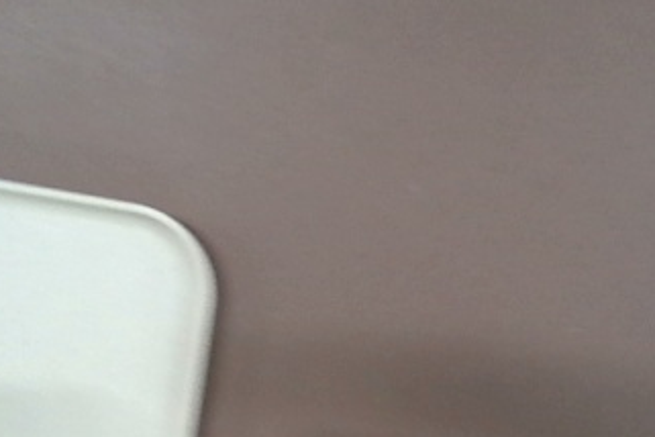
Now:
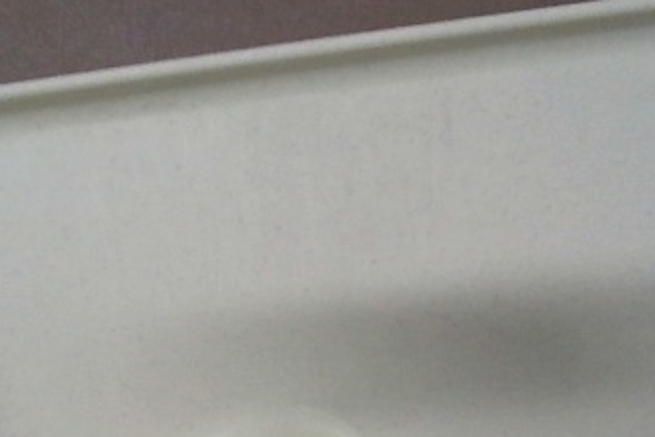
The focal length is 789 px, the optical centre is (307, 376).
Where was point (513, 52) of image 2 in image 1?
out of view
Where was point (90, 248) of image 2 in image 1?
out of view
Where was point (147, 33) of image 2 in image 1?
out of view
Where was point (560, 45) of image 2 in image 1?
out of view
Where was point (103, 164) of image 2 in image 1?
out of view
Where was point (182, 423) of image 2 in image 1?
out of view
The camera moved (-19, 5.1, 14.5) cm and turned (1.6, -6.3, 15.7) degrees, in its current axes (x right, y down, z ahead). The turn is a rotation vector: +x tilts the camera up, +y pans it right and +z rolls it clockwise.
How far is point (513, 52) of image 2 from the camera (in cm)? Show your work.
In image 1: out of view, so can't triangulate
Depth ≈ 19.3 cm
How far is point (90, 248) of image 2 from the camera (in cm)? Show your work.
In image 1: out of view, so can't triangulate
Depth ≈ 20.7 cm
